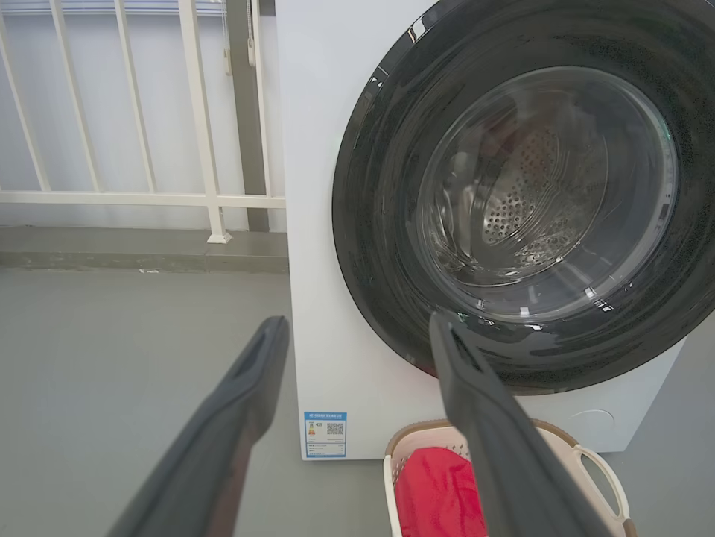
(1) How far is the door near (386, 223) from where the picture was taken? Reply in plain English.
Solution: The distance from the camera to the door near (386, 223) is 0.406 m.
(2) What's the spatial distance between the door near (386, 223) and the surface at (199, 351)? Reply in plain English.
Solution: From the door near (386, 223) to the surface at (199, 351) it is 0.571 m.
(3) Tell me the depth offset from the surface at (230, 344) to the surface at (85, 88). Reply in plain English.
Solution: From the viewpoint, the surface at (85, 88) is farther than the surface at (230, 344) by approximately 0.198 m.
